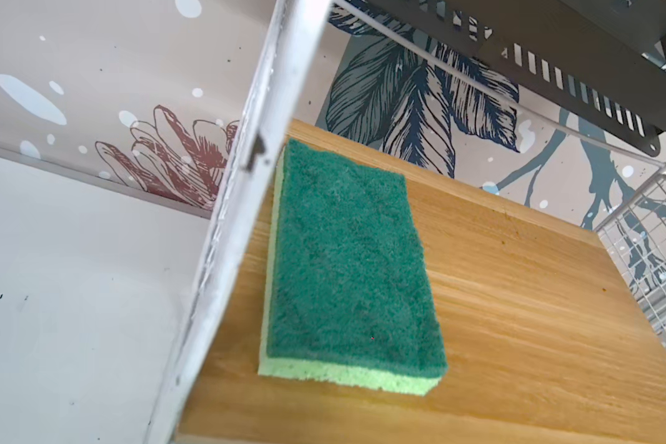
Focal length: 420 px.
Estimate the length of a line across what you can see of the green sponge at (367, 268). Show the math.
True span ≈ 7.2 cm
Opposite edges: (268, 260), (426, 273)
Span in the image = √((426 − 268)² + (273 − 260)²) = 159 px
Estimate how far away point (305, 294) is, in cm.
16.1
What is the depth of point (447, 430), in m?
0.174
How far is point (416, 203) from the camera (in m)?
0.271
